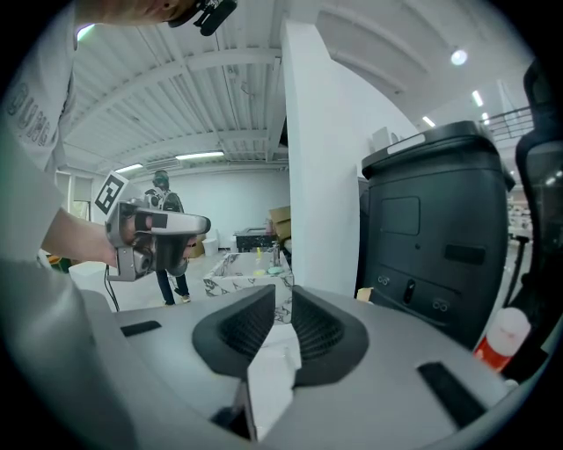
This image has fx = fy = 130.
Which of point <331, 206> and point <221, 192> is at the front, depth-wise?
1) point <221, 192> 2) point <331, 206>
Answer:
2
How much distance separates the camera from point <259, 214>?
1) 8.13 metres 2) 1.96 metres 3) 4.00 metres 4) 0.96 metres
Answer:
3
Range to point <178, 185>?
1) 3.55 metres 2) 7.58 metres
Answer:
1
